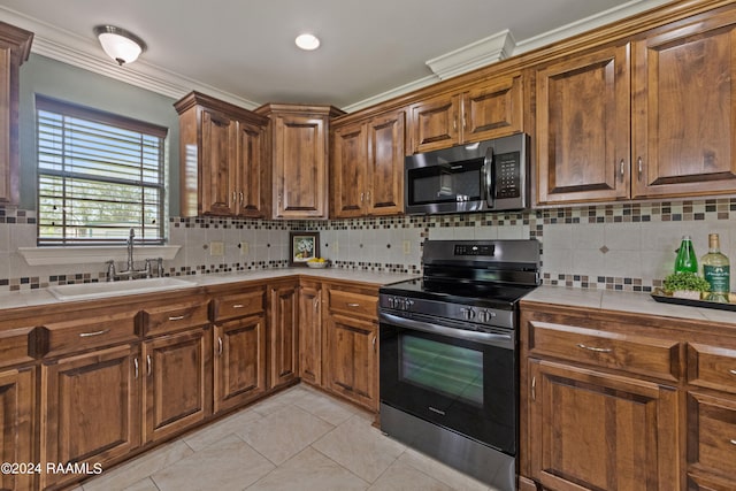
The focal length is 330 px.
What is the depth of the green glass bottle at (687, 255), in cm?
163.7
